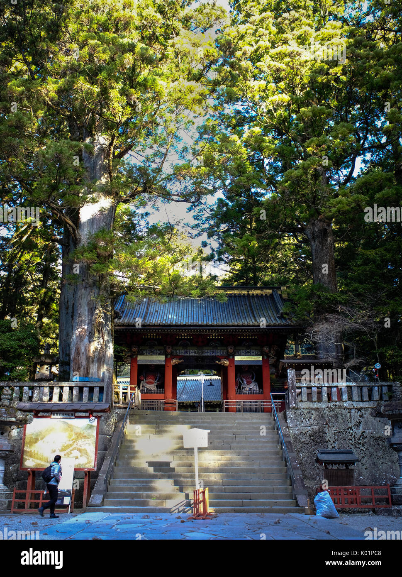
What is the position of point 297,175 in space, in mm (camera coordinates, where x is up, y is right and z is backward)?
(3730, 3175, -13633)

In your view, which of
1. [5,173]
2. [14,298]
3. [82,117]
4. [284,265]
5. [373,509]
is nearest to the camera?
[373,509]

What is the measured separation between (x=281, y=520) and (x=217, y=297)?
27.4ft

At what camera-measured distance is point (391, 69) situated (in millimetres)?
14859

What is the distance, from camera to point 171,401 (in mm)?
16312

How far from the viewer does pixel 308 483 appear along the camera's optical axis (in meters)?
10.2

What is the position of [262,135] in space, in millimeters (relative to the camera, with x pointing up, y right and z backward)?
(6151, 2487, -16625)

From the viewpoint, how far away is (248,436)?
11.4 m

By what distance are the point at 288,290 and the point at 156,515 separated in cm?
1205

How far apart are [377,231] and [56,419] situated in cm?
1314

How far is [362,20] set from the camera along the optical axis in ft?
56.2

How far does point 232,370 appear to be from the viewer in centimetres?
1727

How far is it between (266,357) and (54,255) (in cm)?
947

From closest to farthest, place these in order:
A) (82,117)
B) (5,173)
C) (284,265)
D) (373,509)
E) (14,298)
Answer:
1. (373,509)
2. (5,173)
3. (82,117)
4. (14,298)
5. (284,265)

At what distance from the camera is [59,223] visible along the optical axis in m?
15.2

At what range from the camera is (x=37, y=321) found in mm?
15984

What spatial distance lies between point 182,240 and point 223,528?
1049 centimetres

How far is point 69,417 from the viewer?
29.0 ft

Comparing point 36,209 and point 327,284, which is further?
point 327,284

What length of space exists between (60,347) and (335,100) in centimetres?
1392

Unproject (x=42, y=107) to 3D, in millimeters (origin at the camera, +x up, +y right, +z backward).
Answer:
(5098, -4473, -11633)

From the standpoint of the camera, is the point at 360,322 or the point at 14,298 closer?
the point at 360,322
